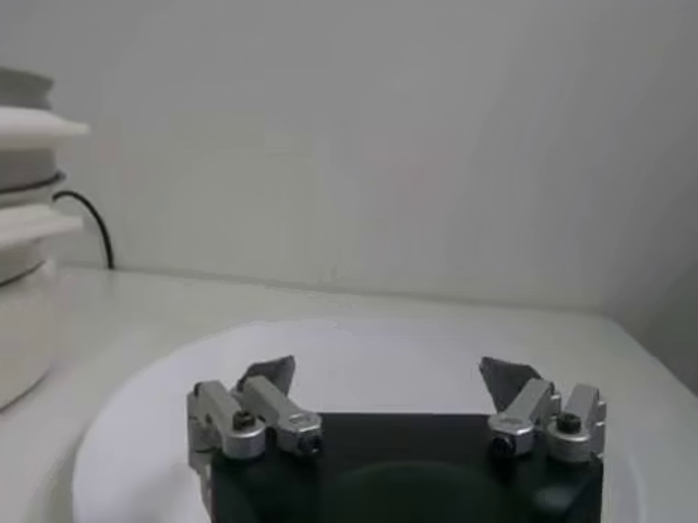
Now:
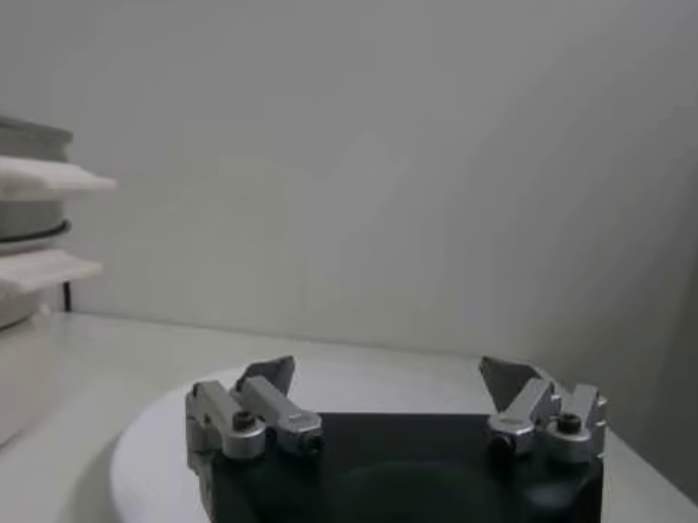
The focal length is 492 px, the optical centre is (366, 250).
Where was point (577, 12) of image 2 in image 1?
out of view
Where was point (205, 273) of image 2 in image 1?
[238, 225]
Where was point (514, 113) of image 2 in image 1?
[579, 19]
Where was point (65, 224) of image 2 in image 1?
[58, 175]
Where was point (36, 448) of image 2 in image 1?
[40, 410]
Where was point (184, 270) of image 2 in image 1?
[217, 223]
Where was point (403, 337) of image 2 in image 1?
[451, 290]
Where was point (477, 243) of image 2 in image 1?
[534, 181]
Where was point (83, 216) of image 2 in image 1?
[114, 172]
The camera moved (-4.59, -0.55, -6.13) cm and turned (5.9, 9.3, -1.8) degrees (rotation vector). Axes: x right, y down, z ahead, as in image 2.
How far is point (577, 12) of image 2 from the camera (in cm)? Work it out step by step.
In image 1: out of view, so can't triangulate
Estimated depth ≈ 60.7 cm
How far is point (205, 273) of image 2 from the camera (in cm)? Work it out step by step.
In image 1: (238, 225)
Lens distortion: small
Corrected for the turn = (238, 225) rotated by (-5.9, -9.3, 1.8) degrees = (148, 270)
Parallax in x = 148 − 205 = -57 px
Pixels from centre = 148 − 366 = -218 px
Depth = (focal length × move right − pixels from centre × move ahead) / parallax = (492 × (-4.59) − (-218) × (-6.13)) / (-57) = (-2258.28 − 1336.34) / (-57) = -3594.62 / (-57) = 63.1 cm
